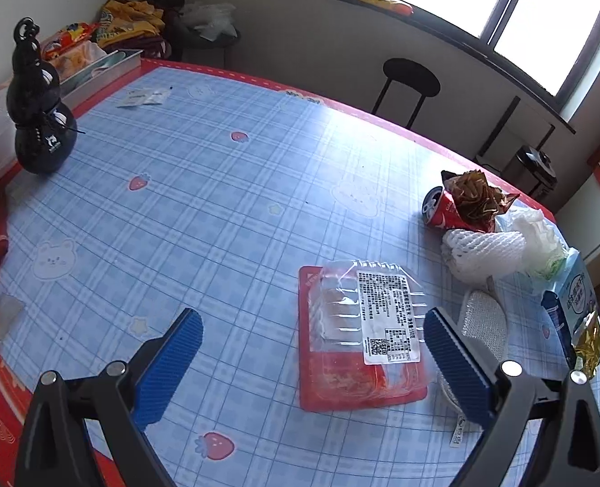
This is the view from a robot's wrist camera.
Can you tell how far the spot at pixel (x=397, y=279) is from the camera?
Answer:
Approx. 232 mm
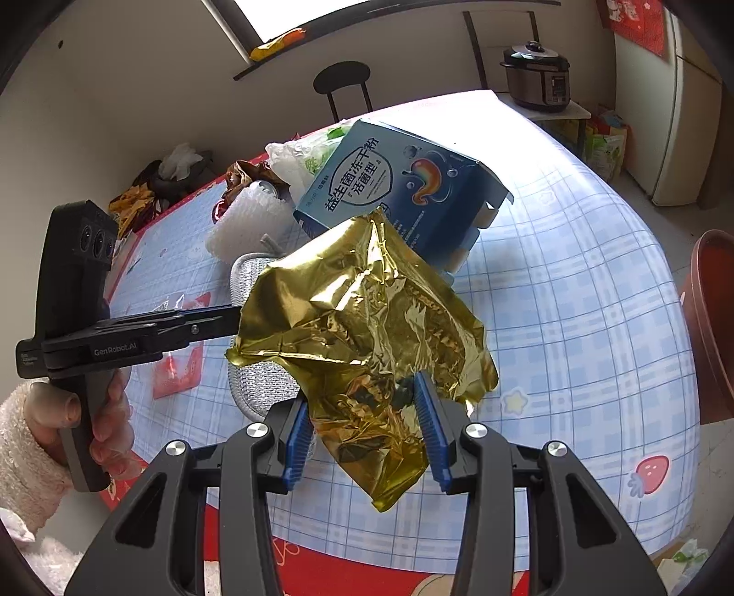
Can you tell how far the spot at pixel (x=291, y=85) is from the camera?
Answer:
Approx. 947 mm
